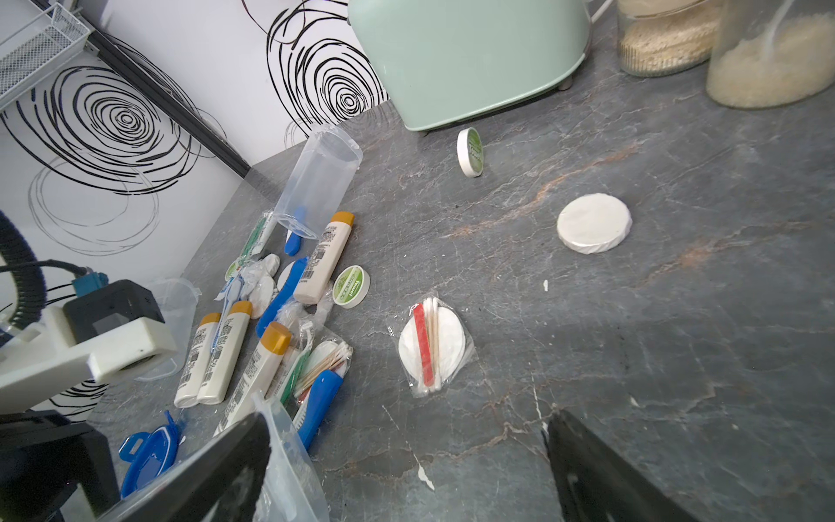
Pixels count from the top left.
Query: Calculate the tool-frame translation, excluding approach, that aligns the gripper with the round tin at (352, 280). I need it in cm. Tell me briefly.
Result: Move 6.5 cm left and 7.4 cm down.
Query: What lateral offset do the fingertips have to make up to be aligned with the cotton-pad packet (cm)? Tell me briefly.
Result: Around 1.6 cm right.
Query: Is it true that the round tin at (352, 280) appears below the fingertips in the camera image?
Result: No.
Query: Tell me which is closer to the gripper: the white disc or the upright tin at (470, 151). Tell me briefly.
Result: Closest is the white disc.
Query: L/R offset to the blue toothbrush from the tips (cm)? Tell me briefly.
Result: Around 7.8 cm left.
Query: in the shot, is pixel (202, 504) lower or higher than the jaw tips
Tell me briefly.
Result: In the shot, pixel (202, 504) appears lower than the jaw tips.
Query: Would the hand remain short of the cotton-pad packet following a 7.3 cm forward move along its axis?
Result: yes
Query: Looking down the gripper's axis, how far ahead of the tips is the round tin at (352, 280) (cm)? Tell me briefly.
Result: Estimated 21.5 cm.
